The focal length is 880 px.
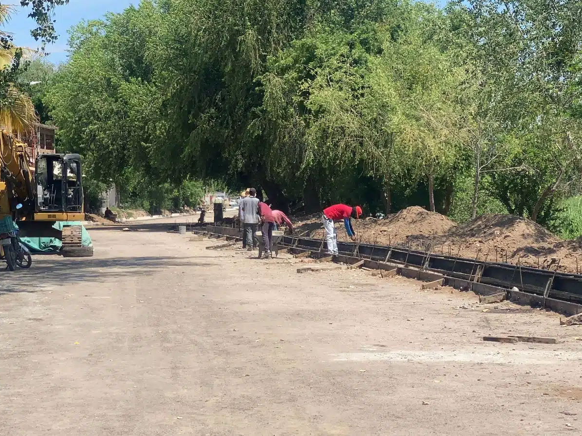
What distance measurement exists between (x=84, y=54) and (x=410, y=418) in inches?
2463

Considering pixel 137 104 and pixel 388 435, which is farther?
pixel 137 104

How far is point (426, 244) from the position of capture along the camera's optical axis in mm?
24375

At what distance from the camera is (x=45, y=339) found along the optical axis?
36.5 feet

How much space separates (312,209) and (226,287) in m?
28.0

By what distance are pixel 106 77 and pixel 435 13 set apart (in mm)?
21399

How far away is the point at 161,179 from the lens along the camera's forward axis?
51569mm

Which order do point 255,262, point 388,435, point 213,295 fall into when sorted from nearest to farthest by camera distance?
point 388,435 < point 213,295 < point 255,262

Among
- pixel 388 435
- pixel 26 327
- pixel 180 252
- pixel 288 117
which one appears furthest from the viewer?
pixel 288 117

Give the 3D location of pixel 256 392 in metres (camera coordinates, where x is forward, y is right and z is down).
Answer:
(7.90, -0.31, 1.56)

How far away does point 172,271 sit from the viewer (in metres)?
22.0

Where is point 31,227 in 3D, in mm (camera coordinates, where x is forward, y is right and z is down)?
(28946, -8526, 326)

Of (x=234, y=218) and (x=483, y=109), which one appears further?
(x=234, y=218)

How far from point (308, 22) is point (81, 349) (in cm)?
3365

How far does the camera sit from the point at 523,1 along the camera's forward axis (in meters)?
27.1

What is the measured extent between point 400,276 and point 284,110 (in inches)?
779

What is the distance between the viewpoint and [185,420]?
6.89m

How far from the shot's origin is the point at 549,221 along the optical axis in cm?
3967

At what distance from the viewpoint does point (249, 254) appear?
28861 mm

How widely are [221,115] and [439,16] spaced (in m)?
13.6

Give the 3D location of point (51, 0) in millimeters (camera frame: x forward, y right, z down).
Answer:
(20154, -5469, -4981)

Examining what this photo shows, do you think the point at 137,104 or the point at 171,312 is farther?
the point at 137,104

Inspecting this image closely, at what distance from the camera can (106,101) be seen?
56.4 m
